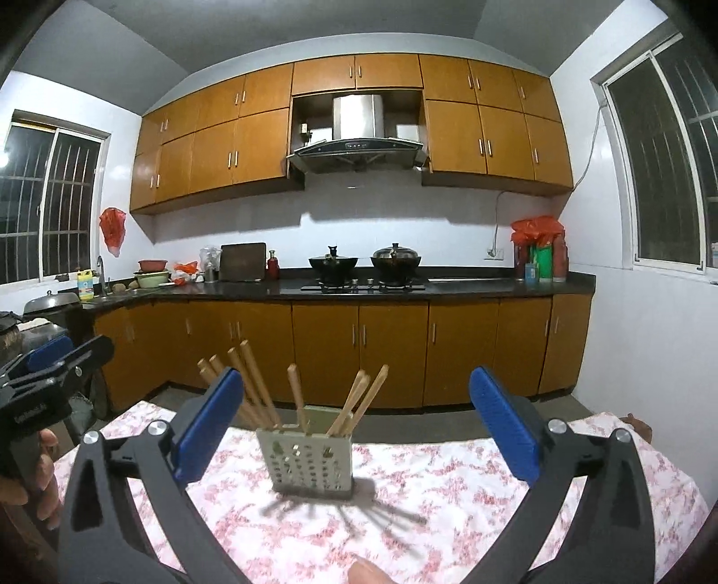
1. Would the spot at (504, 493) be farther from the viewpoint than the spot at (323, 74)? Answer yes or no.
no
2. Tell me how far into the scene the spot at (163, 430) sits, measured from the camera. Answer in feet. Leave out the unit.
0.2
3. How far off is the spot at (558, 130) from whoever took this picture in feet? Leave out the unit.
4.5
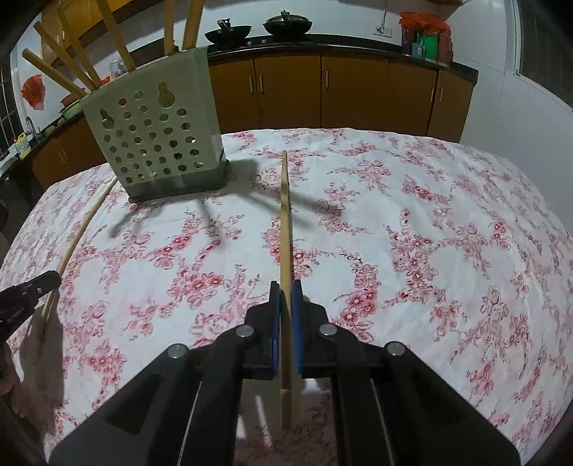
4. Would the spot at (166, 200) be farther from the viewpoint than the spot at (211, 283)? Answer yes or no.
yes
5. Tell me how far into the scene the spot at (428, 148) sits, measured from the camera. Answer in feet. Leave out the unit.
0.9
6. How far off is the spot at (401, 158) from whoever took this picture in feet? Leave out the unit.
0.8
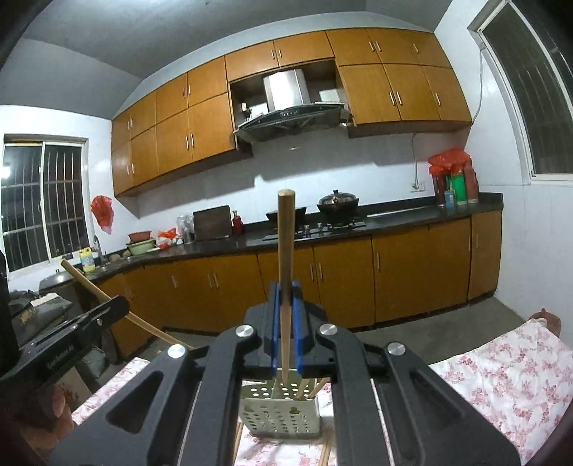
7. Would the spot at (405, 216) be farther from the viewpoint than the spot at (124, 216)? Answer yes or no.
no
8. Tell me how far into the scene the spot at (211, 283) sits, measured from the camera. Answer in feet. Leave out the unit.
5.2
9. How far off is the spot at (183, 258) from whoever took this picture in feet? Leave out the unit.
5.3
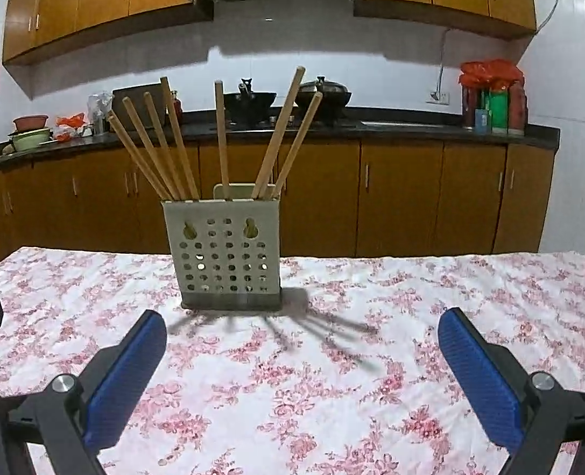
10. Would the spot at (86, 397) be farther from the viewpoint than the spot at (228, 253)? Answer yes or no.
no
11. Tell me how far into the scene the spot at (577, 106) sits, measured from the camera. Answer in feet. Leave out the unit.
3.8
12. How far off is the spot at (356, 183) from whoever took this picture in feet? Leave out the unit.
5.0
